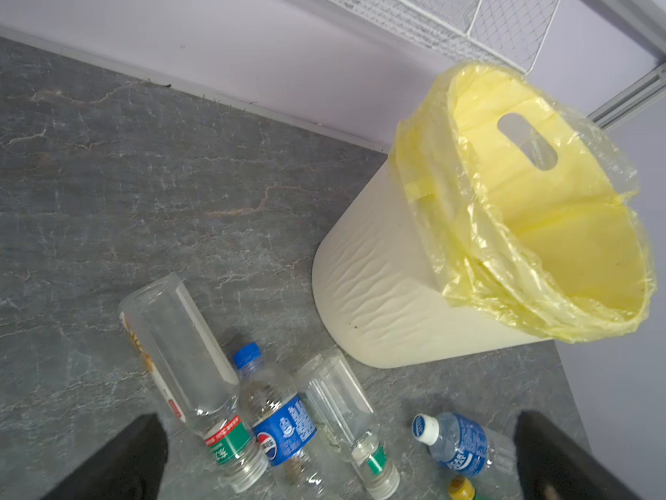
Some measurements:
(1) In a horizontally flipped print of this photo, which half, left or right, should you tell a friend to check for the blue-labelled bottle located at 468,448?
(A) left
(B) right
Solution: (A) left
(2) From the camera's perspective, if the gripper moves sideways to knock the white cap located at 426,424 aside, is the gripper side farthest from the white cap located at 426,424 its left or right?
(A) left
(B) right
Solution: (A) left
